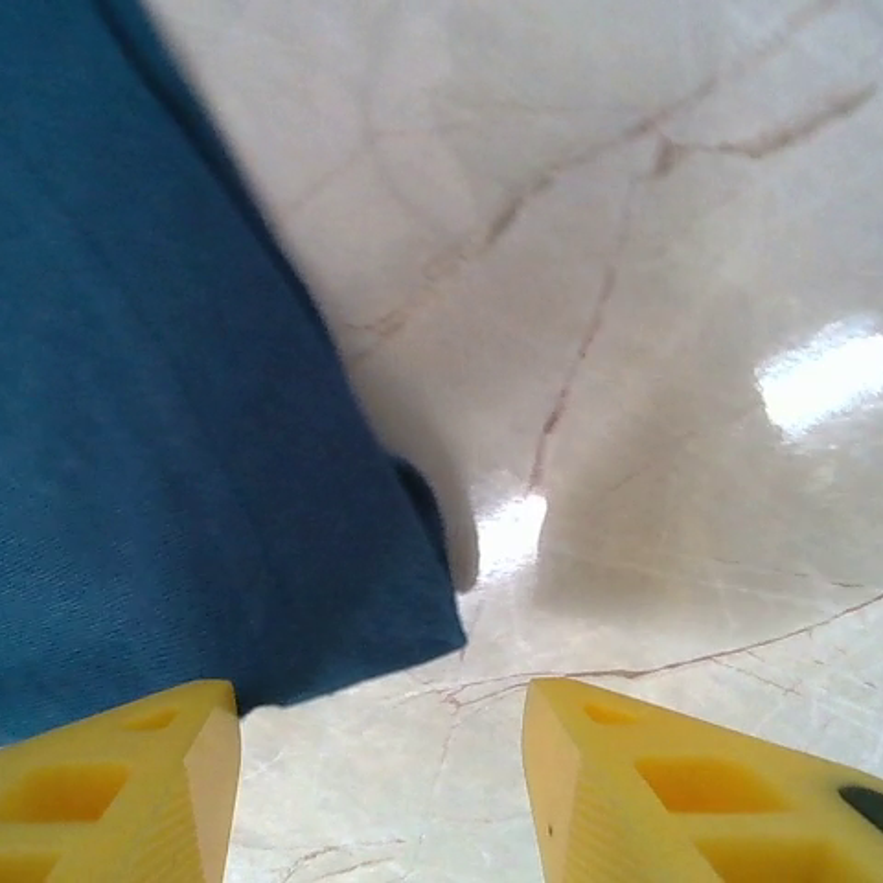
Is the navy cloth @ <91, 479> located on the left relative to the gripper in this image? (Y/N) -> Y.
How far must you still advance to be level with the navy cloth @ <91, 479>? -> 2.7 cm.
